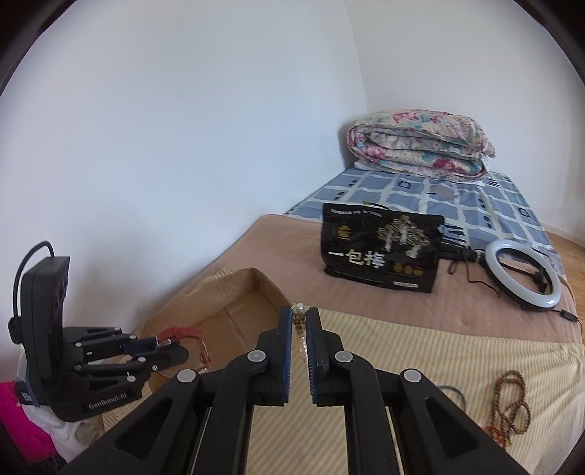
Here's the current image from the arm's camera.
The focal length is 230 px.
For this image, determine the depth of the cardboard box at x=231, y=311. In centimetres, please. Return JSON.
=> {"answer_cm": 41.2}
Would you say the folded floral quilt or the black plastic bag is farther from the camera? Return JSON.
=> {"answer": "folded floral quilt"}
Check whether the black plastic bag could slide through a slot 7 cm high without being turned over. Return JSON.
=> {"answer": false}
